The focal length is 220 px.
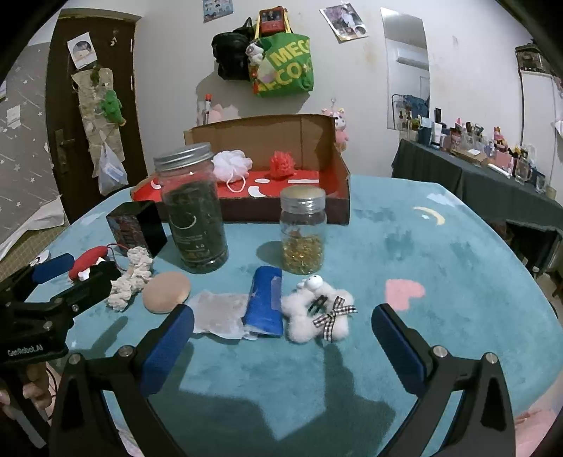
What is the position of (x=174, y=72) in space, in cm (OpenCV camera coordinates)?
(-72.8, -116.1, 97.9)

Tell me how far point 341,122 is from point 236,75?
25.48 inches

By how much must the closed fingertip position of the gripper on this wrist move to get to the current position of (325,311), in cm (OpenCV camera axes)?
(3.2, 1.5, 2.8)

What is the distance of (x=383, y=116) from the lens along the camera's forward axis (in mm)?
1017

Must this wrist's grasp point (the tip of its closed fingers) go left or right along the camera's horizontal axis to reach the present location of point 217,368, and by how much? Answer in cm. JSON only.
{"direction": "left", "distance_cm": 4.7}

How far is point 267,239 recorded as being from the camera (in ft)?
0.875

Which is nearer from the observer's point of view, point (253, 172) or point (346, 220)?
point (346, 220)

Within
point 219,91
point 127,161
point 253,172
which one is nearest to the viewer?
point 253,172

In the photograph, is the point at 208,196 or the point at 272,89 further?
the point at 272,89

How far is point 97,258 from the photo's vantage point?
0.692ft

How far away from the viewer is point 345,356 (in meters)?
0.135

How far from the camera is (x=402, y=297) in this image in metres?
0.174

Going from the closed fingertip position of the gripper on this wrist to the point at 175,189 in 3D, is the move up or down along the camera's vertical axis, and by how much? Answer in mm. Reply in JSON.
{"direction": "up", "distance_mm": 84}

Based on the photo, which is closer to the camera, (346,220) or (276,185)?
(346,220)

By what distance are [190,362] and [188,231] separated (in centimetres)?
11.7

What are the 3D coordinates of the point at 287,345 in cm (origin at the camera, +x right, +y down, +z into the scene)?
(0.4, 7.5, 14.8)

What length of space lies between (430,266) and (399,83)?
1289 mm

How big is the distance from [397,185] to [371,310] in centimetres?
37.1

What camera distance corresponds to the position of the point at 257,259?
0.770ft

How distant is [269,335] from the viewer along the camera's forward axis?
0.155 metres

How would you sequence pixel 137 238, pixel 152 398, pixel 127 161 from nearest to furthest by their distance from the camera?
pixel 152 398
pixel 137 238
pixel 127 161

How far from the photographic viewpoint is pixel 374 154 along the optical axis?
3.813 ft

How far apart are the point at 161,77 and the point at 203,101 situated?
429 millimetres

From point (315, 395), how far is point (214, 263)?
0.529 feet

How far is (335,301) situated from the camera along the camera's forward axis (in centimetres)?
15.9

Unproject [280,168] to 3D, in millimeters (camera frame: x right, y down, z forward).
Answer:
(-2, -155, 427)

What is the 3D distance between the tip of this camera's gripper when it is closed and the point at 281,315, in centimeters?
3.8
